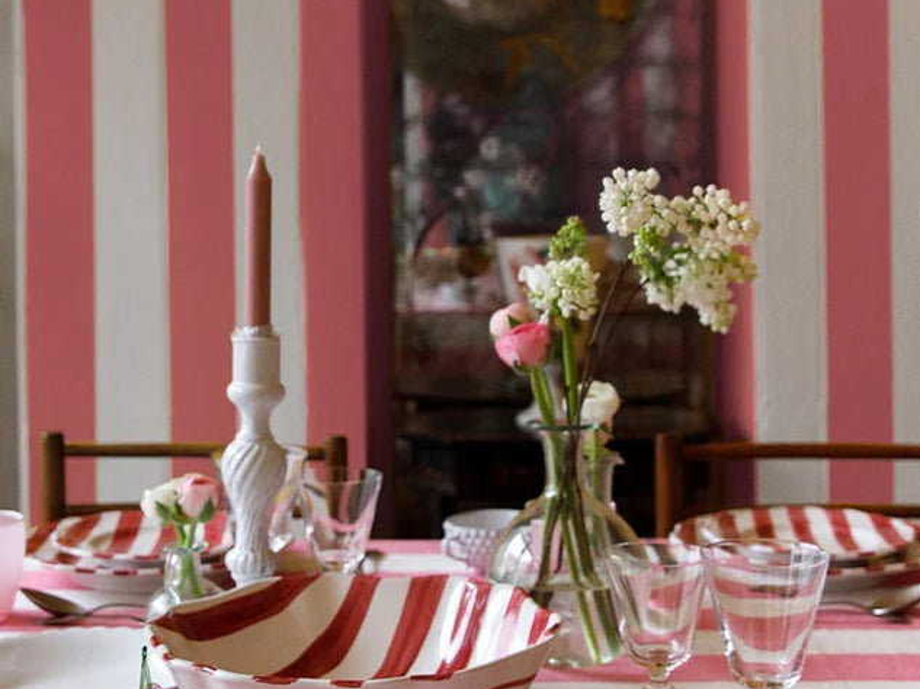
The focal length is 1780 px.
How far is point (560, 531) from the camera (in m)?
1.51
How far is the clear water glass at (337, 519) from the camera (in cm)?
164.7
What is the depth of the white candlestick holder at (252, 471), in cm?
155.4
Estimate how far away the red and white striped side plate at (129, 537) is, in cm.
189.2
